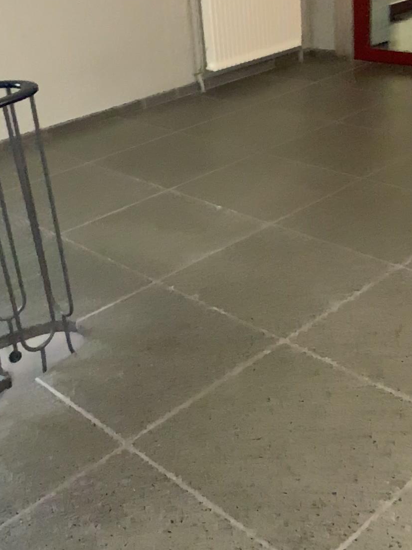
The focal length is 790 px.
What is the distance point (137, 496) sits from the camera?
6.96 ft

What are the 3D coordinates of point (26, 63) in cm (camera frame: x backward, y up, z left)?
(-480, 129, 110)

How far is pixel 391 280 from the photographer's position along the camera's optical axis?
298 cm

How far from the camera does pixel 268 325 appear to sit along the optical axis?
2.80m

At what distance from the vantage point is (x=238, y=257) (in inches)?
129

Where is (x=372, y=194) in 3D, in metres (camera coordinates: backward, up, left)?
(-3.73, 0.38, -0.79)

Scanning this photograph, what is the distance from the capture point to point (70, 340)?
2838mm

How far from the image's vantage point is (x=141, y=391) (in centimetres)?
253

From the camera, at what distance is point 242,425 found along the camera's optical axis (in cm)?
233

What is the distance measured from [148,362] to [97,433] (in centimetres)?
37

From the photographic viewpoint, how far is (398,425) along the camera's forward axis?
88.6 inches

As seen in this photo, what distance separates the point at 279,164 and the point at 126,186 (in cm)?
82

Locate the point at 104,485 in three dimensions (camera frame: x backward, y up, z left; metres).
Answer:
(-2.17, -0.56, 0.27)

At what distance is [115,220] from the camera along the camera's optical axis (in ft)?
12.2
